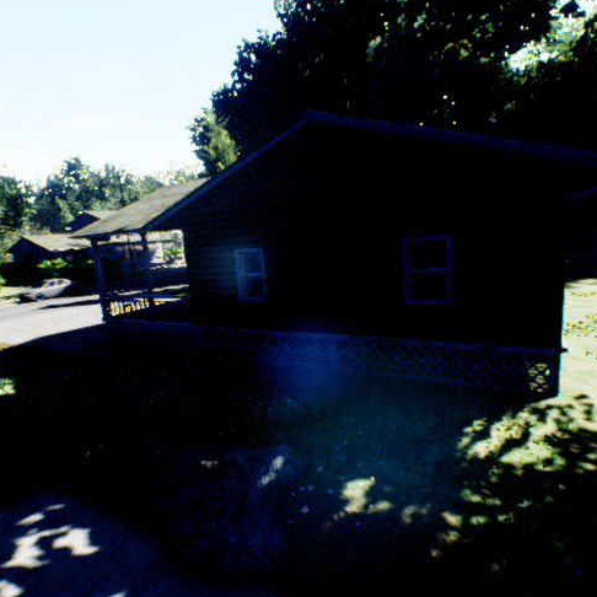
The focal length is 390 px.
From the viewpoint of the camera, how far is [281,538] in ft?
18.2

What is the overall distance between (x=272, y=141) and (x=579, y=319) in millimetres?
12717

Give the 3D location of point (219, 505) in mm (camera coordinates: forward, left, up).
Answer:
(5848, 1221, -3158)

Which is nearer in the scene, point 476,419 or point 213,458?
point 213,458

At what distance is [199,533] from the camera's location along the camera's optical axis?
17.7 feet

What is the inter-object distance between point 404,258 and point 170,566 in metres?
7.79

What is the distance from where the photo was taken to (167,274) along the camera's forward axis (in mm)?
49554

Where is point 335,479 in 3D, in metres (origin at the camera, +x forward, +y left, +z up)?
(6.14, -0.57, -2.83)

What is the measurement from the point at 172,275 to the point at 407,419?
43.0m

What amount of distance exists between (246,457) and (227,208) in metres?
7.66

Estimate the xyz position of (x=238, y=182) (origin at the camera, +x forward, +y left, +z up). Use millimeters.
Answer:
(11448, 1774, 3385)

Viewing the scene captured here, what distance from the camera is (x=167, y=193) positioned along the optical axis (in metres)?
17.5

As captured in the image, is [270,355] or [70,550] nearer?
[70,550]

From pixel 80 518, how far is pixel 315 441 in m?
4.58

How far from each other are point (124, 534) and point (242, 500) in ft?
7.84

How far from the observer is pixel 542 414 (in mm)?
8074

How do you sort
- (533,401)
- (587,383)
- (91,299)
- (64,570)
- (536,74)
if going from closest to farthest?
(64,570) < (533,401) < (587,383) < (91,299) < (536,74)

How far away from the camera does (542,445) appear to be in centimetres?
690

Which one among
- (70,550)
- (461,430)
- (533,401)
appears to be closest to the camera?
(70,550)

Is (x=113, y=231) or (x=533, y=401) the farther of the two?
(x=113, y=231)

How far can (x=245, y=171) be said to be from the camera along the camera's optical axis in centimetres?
1129

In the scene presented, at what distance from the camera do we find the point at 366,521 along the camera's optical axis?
17.4 feet

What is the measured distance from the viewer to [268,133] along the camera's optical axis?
47.2 meters
